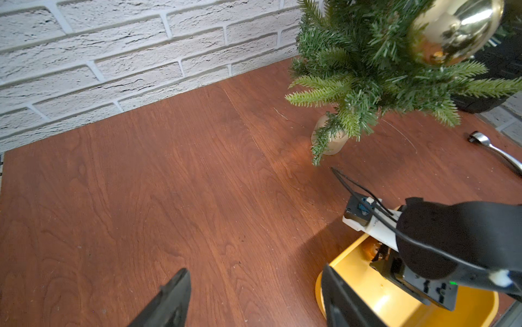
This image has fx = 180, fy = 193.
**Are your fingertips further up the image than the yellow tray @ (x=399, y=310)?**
Yes.

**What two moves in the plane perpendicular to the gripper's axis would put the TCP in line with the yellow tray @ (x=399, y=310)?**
Move 23.4 cm right and 24.1 cm down.

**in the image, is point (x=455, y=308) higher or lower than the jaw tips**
In the image, point (x=455, y=308) appears lower than the jaw tips.

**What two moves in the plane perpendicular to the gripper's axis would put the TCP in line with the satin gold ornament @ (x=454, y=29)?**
Move 15.7 cm right and 11.5 cm up.

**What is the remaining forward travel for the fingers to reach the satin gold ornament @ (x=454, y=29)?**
Estimated 11.4 cm.

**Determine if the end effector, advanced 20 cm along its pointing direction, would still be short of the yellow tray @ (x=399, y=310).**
No

